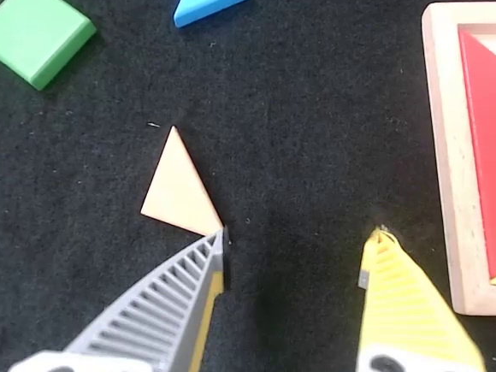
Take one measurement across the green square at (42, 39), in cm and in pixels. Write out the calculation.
Real size ≈ 3.7 cm
Edges: (2, 2), (67, 62)
Size in pixels = sqrt((67 - 2)^2 + (62 - 2)^2) = 88 px
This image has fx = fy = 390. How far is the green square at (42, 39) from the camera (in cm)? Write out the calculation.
Depth = focal length * real size / size in pixels = 390 * 3.7 / 88 = 16.4 cm
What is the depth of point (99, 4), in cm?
16.7
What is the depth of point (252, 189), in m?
0.15
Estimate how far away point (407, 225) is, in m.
0.14
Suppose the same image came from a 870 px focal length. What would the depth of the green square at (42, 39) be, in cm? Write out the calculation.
Depth = focal length * real size / size in pixels = 870 * 3.7 / 88 = 36.6 cm
